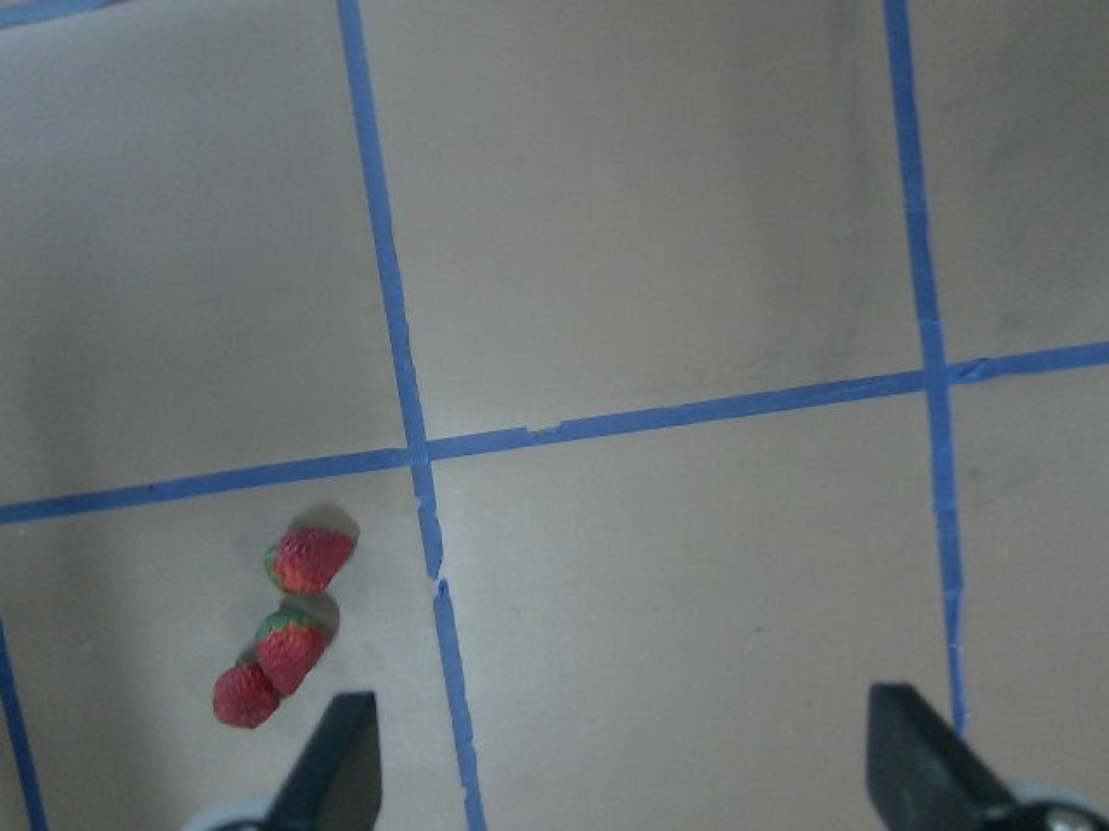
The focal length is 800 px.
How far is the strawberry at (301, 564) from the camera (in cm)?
35.9
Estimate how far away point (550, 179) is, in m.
0.369
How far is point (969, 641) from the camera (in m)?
0.381
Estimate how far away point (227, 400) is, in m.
0.391
